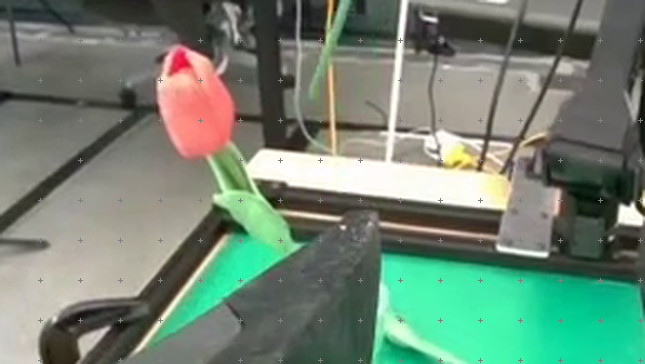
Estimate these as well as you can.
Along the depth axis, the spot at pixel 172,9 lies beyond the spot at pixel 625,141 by 188 cm.
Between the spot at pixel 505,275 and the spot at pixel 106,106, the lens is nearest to the spot at pixel 505,275.
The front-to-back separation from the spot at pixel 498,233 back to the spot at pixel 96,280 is 138 cm.
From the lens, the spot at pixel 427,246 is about 70 cm away.
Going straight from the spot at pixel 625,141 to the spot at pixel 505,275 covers 17 cm.
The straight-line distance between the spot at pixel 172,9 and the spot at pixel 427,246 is 195 cm.
